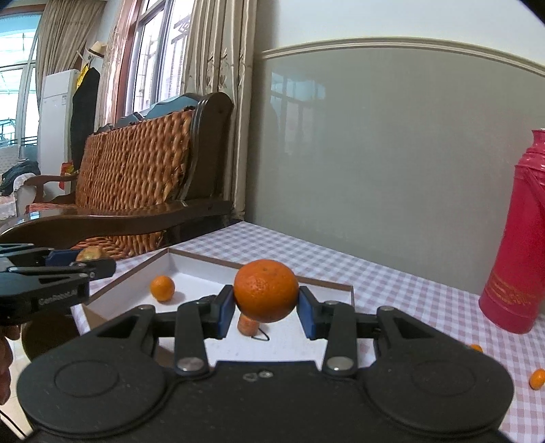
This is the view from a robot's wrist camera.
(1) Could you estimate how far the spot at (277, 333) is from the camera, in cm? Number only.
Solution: 31.7
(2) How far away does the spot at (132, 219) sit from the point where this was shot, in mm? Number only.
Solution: 508
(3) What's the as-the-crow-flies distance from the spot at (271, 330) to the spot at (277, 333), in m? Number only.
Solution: 0.010
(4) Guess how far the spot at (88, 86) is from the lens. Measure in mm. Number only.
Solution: 1517
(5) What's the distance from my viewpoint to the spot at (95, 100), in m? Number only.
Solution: 1.556
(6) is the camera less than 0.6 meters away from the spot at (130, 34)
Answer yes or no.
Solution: No
